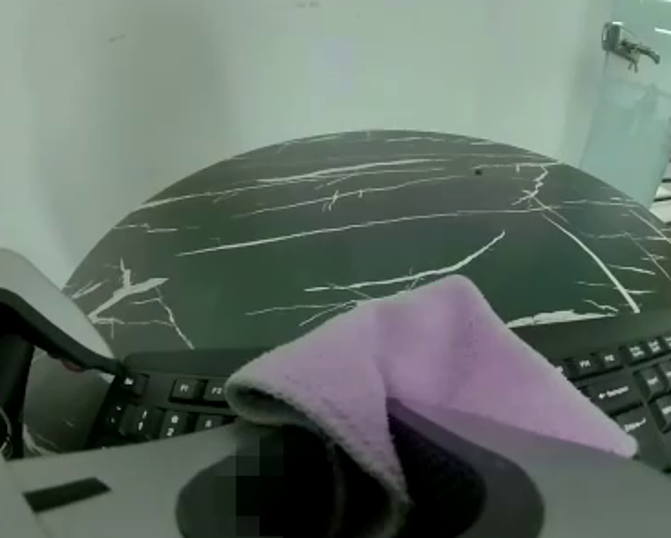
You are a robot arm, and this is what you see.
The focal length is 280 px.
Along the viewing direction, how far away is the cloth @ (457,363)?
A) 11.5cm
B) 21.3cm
A
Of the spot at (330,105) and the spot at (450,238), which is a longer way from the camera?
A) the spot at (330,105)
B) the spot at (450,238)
A
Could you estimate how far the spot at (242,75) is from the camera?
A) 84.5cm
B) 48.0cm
B
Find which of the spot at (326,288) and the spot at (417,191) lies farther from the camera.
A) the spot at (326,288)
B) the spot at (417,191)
B
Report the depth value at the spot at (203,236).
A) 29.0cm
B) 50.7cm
A
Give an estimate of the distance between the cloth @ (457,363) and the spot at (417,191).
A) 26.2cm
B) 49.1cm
A
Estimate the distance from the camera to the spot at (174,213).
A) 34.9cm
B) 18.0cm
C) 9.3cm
A
